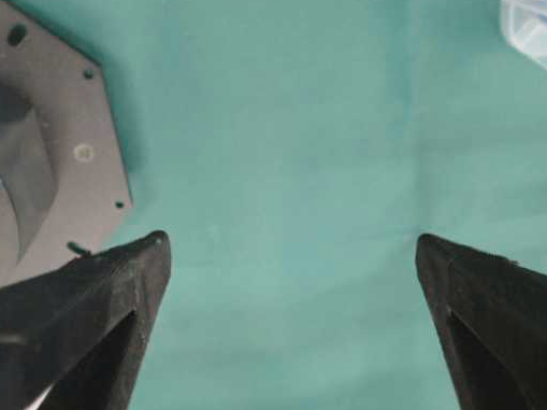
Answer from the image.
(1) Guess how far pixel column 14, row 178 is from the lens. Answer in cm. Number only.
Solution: 38.1
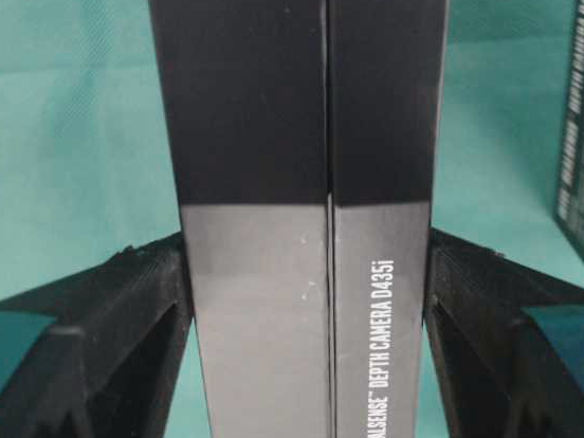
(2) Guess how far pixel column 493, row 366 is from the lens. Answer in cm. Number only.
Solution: 11.3
